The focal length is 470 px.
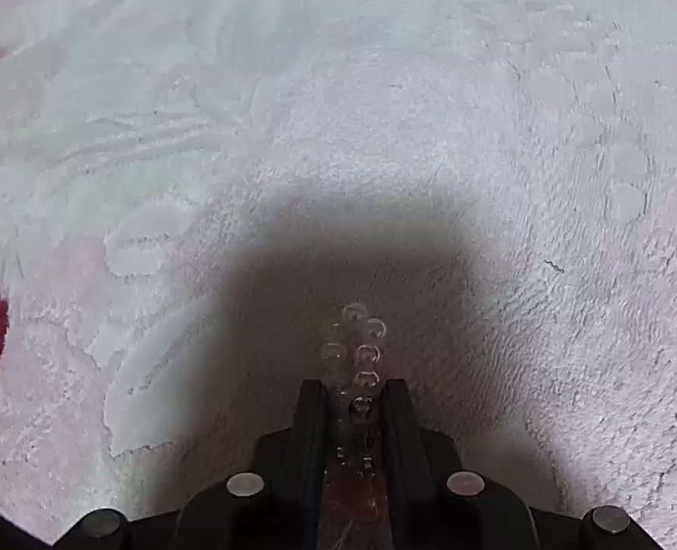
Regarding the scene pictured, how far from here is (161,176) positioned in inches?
7.48

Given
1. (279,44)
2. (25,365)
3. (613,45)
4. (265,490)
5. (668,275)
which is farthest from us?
(279,44)

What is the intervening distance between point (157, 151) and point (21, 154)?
12.8cm

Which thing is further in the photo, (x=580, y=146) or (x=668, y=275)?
(x=580, y=146)

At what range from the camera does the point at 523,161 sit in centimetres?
15.9

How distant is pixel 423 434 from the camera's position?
0.096 metres

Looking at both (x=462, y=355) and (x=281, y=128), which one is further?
(x=281, y=128)

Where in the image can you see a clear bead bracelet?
[359, 357]

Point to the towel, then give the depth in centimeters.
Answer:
(573, 153), 15.7 centimeters

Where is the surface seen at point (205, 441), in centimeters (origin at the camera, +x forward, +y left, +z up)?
(12.6, 3.8, -4.7)

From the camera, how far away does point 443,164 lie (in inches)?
6.48

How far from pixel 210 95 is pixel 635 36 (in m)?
0.220

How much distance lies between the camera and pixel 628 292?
0.125 metres

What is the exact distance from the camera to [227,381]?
0.135 m

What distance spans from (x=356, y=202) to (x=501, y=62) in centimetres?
10.1

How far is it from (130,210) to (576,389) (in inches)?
6.90

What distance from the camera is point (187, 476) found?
0.121 m

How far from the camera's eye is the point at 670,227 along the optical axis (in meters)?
0.132

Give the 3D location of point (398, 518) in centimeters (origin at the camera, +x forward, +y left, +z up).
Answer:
(7.4, -1.0, -4.2)
